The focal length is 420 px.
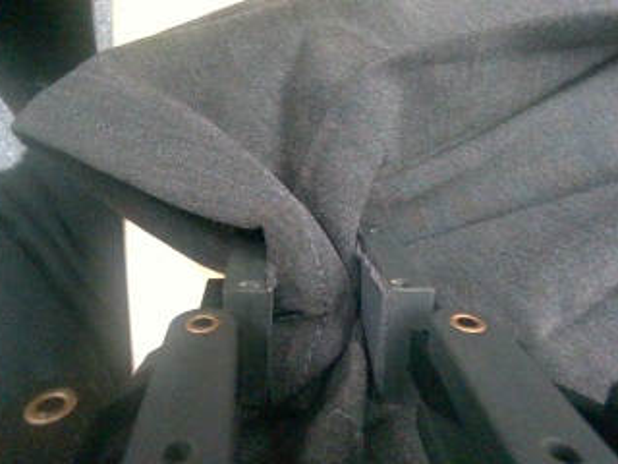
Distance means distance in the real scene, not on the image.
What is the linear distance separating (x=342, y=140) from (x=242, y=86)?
41mm

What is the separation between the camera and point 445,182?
5.03 inches

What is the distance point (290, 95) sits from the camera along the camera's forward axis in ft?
0.43

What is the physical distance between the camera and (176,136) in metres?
0.10

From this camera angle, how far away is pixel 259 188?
0.306ft

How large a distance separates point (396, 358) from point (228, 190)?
0.05 meters

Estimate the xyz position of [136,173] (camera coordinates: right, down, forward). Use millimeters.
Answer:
(-40, -14, 95)

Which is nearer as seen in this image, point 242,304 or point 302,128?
point 242,304

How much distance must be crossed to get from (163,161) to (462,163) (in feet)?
0.28

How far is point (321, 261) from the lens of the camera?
0.305 feet

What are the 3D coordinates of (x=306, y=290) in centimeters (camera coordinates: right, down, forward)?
(-0.1, 1.3, 9.2)

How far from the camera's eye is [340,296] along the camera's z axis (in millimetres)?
95

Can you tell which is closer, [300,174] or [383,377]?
[383,377]

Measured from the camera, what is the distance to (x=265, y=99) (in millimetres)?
131

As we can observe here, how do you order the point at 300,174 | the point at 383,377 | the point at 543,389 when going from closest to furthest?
the point at 543,389, the point at 383,377, the point at 300,174

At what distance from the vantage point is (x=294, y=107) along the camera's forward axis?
0.13 m

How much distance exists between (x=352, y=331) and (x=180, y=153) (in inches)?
2.24

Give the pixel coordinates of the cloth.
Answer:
(489, 165)
